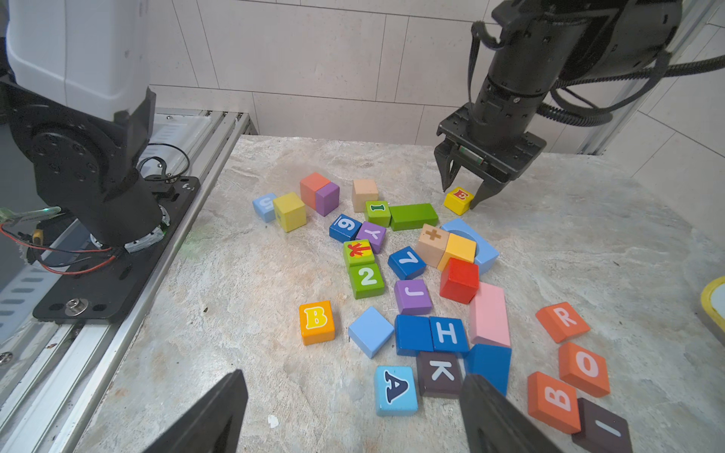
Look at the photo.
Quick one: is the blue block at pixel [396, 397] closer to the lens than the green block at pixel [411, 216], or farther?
closer
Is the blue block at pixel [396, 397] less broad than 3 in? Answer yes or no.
Yes
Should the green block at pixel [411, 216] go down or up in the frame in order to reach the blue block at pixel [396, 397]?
down
